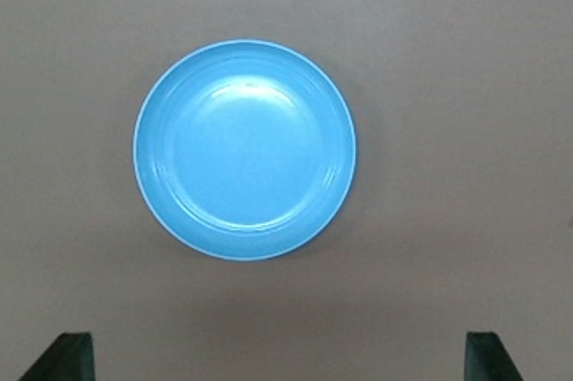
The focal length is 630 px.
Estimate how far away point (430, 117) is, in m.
0.591
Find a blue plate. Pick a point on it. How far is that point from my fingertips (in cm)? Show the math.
Where the fingertips would meet: pixel (282, 345), depth ≈ 16.4 cm
Blue plate: pixel (245, 149), depth ≈ 57.6 cm
Forward = object depth - fingertip depth = 57.6 - 16.4 = 41.2 cm
Right of the fingertips ≈ -5.9 cm
Down from the fingertips ≈ -2.4 cm
Total distance = sqrt(forward^2 + right^2 + down^2) = sqrt(41.2^2 + (-5.9)^2 + (-2.4)^2) = 41.7 cm
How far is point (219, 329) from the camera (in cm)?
58.5
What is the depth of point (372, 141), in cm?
58.9
